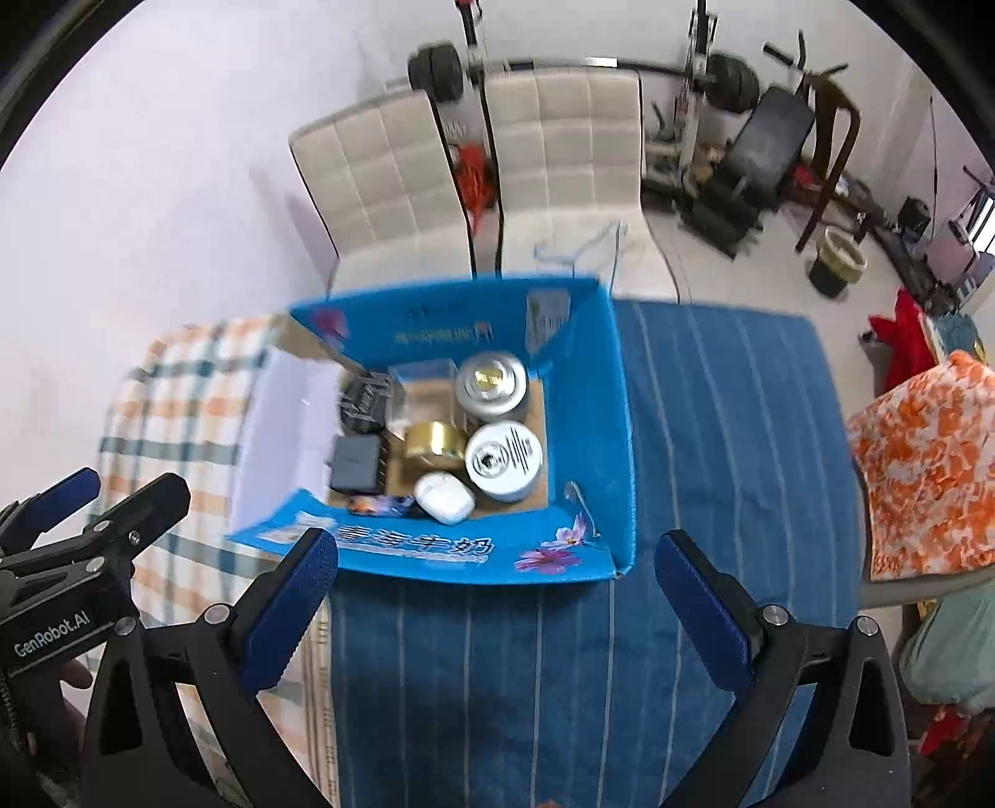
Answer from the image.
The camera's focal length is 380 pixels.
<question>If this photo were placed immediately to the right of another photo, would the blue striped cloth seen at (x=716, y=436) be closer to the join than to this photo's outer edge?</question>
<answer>No</answer>
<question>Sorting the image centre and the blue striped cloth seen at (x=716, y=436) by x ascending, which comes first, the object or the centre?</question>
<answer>The centre</answer>
